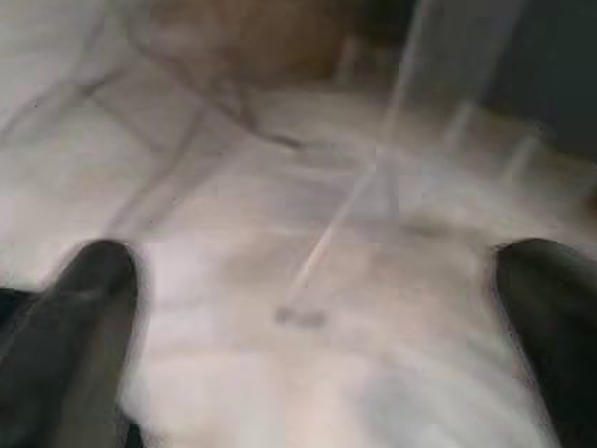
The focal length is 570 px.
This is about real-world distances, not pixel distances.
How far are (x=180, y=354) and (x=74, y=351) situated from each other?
0.918m

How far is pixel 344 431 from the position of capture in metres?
0.940

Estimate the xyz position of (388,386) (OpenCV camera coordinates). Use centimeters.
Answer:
(15.2, 28.1, 101.5)

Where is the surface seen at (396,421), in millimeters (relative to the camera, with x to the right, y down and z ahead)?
(160, 328, 976)

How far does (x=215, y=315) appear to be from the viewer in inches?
39.83

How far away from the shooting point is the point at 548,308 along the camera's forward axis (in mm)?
93

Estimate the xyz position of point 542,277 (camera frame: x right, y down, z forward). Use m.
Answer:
(0.039, 0.009, 0.096)

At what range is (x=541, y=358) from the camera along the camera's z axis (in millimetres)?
93

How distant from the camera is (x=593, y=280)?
0.292 feet

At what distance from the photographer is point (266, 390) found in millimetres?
948

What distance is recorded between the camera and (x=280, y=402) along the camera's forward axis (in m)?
0.943

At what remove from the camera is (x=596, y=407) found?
0.268ft

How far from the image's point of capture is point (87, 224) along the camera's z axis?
1.073 metres
